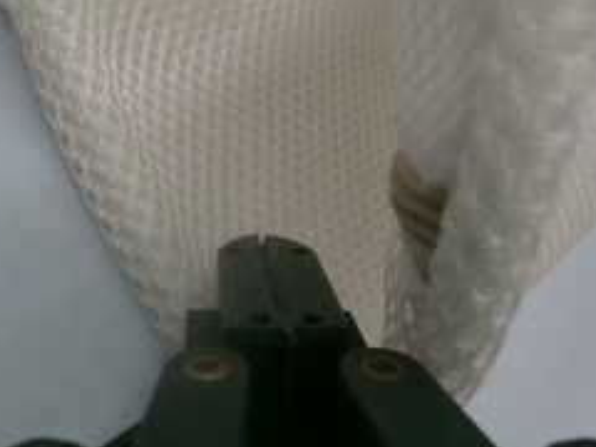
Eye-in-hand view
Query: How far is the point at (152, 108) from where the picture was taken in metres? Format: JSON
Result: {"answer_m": 0.112}
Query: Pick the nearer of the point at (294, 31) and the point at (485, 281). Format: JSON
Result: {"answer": "point at (485, 281)"}
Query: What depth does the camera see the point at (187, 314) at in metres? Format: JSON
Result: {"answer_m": 0.088}
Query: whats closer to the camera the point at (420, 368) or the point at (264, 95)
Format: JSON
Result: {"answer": "point at (420, 368)"}
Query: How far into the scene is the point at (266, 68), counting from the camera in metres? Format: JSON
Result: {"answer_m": 0.143}
